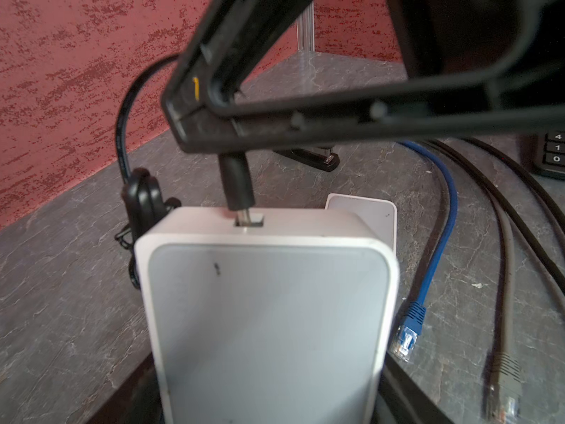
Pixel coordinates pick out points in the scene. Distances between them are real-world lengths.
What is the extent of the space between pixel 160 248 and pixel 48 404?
258mm

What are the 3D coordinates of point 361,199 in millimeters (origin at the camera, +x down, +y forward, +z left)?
(-12, 263, -83)

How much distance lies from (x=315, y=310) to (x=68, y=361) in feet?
0.907

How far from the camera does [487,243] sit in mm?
242

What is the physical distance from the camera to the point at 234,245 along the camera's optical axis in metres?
0.059

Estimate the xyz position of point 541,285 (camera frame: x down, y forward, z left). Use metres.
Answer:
(0.056, 0.214, -0.212)

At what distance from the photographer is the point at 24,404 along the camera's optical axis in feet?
0.625

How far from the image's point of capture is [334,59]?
0.569 meters

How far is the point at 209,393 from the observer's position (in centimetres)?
6.9

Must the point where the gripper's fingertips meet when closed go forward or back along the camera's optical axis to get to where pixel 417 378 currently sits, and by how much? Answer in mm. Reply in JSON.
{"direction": "forward", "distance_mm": 87}

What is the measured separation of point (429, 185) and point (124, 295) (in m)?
0.365

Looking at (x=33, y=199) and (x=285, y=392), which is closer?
(x=285, y=392)

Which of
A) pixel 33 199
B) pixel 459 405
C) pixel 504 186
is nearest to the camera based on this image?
pixel 459 405

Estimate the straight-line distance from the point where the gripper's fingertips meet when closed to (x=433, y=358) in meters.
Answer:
0.161

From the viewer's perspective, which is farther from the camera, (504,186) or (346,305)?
(504,186)

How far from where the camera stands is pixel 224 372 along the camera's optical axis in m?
0.068

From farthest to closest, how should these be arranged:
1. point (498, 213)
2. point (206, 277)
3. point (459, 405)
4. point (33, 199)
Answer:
point (33, 199)
point (498, 213)
point (459, 405)
point (206, 277)

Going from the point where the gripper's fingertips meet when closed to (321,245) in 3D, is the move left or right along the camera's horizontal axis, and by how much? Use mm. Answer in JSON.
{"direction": "right", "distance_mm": 18}

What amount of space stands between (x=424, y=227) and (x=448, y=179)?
0.066 metres

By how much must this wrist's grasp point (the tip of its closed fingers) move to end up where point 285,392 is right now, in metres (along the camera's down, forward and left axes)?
(-0.001, -0.024, -0.009)

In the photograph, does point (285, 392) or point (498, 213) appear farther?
point (498, 213)

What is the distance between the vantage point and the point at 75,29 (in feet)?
1.076

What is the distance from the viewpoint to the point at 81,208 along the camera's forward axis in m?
0.345

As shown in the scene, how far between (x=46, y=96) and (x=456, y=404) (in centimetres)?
57.9

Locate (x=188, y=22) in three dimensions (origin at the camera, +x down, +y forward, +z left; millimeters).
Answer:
(-337, 438, 181)

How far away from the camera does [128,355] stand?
0.208 meters

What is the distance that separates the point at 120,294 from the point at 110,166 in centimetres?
26.5
